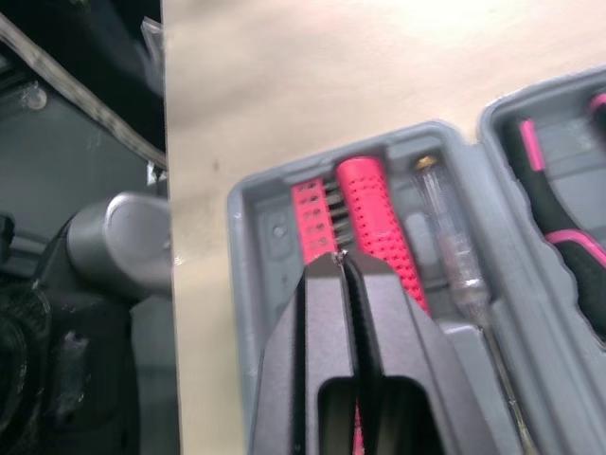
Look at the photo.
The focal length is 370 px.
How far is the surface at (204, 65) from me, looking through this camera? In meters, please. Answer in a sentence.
The surface at (204, 65) appears at a camera distance of 0.276 meters.
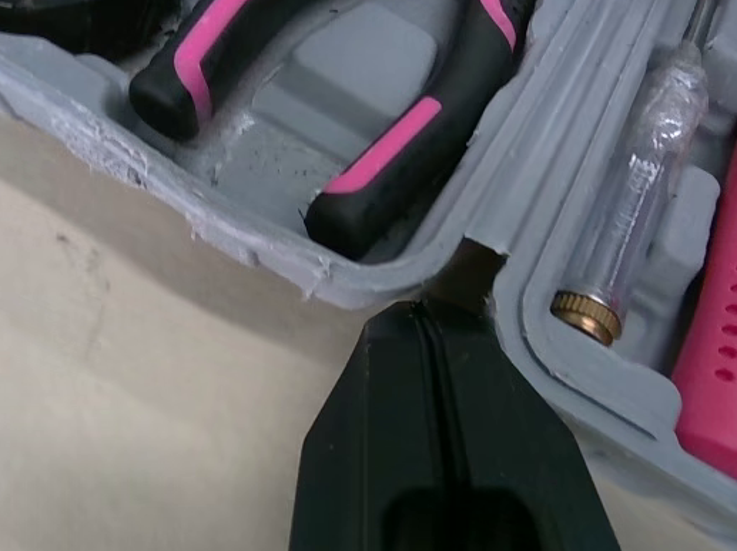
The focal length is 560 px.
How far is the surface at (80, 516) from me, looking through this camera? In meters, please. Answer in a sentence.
The surface at (80, 516) appears at a camera distance of 0.084 meters.
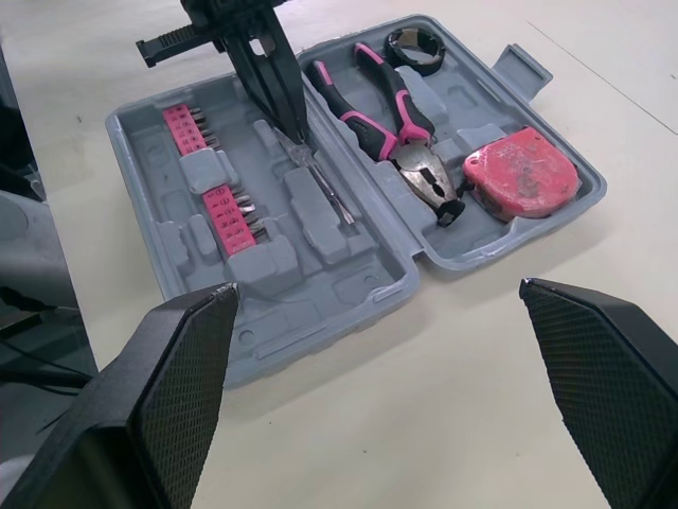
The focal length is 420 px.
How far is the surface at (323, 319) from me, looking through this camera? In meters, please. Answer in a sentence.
The surface at (323, 319) appears at a camera distance of 0.217 meters.
